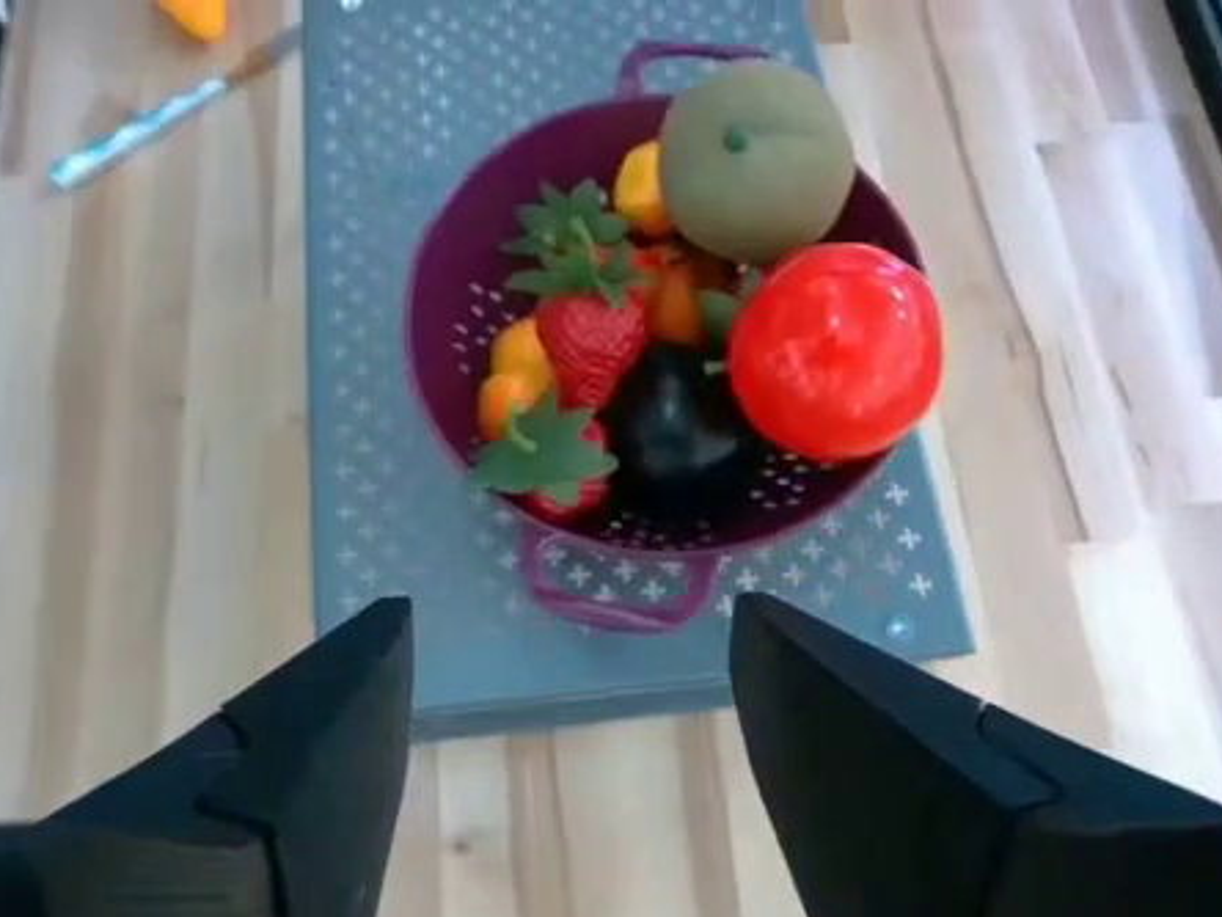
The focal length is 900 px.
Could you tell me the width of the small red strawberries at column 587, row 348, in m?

0.025

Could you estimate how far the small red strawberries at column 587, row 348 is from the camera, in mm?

239

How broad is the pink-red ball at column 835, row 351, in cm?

5.1

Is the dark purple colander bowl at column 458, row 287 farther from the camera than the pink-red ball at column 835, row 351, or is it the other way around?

dark purple colander bowl

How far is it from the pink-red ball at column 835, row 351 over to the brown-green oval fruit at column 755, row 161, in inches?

2.0

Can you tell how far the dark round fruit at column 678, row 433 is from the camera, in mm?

252

